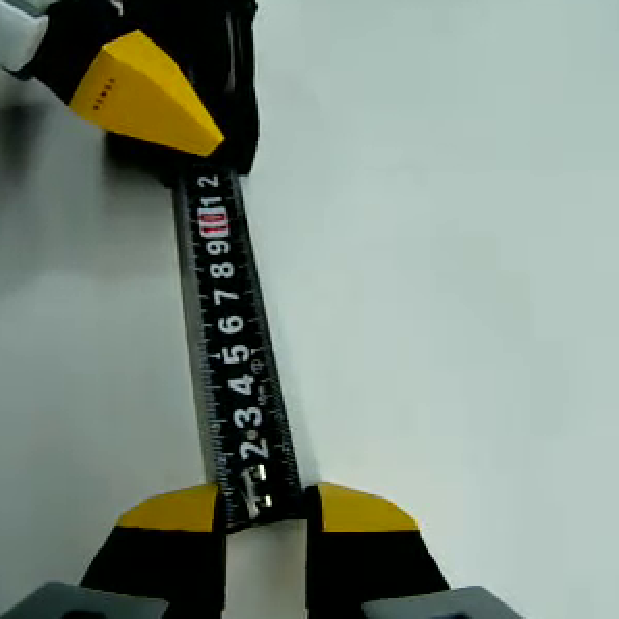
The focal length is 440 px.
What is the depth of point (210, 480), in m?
0.125
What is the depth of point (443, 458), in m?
0.131
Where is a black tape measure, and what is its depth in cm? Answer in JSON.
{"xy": [244, 412], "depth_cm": 11.6}
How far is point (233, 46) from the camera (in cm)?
14.1
